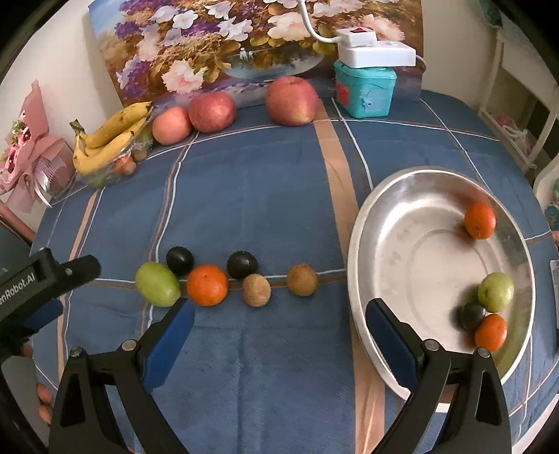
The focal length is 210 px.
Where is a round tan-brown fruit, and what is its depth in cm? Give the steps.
Position in the image: (256, 290)
Edge pixels: (256, 273), (256, 307)
Apparent span = 307 - 273 = 34 px
Real span ≈ 2.6 cm
Depth = focal length × real span / apparent span = 210 × 2.6 / 34 = 16.1 cm
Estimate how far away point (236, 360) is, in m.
0.152
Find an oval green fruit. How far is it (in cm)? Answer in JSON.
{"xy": [157, 284], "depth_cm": 16.2}
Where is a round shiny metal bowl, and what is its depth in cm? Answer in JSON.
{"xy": [412, 265], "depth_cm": 16.5}
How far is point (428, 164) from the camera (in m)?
0.204
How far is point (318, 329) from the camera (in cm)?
15.5
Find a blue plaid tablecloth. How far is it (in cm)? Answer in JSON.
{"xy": [265, 195], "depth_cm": 21.8}
